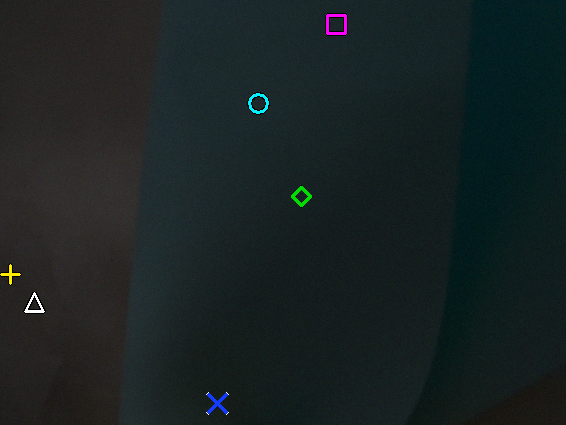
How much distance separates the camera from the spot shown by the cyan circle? 0.077 m
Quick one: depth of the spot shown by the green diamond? 0.076 m
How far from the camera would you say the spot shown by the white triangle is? 0.120 m
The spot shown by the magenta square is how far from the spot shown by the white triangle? 0.090 m
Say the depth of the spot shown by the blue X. 0.090 m
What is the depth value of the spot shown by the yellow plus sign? 0.121 m
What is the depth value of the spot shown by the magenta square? 0.070 m
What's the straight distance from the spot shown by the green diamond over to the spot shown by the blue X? 0.039 m
